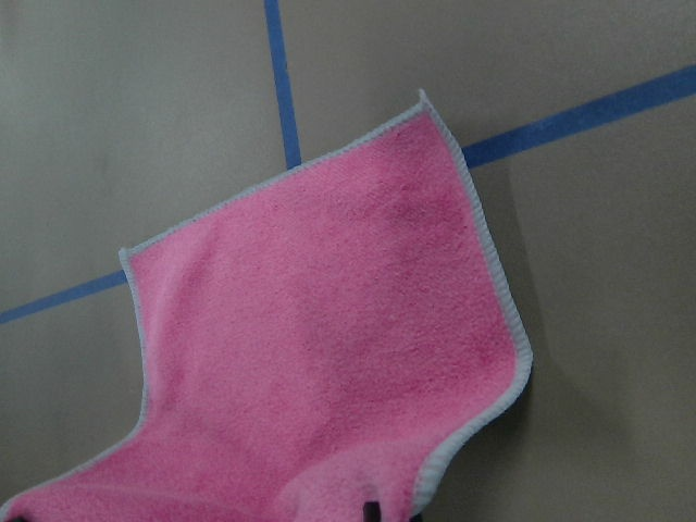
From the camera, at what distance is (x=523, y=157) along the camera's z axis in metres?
0.204

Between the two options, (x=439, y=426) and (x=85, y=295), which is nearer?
(x=439, y=426)

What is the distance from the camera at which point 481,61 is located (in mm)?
217

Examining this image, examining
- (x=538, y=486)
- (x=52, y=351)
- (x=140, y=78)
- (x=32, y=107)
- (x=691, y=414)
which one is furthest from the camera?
(x=32, y=107)

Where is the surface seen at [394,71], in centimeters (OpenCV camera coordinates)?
(2.2, -9.1, 24.1)

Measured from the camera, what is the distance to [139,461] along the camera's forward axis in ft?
0.972

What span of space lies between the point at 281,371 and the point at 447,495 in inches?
3.98

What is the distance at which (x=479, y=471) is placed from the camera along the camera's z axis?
0.203m

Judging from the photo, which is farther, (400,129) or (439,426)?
(400,129)

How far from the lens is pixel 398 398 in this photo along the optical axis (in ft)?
0.727

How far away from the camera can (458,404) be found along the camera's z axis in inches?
8.14

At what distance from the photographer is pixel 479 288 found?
20.9 cm

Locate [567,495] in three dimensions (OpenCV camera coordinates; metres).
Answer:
(0.081, 0.088, 0.186)

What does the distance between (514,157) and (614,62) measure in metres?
0.049

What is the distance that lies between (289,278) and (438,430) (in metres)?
0.108

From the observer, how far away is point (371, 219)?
0.239 metres

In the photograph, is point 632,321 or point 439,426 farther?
point 439,426

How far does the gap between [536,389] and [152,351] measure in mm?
237

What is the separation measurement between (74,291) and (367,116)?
0.914 ft

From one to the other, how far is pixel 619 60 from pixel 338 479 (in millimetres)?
187

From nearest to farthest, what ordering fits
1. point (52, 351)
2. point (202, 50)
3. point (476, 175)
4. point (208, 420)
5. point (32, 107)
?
point (476, 175), point (208, 420), point (202, 50), point (52, 351), point (32, 107)

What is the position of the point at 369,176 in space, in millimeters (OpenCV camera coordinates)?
(10, -40, 241)

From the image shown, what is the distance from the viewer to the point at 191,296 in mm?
306
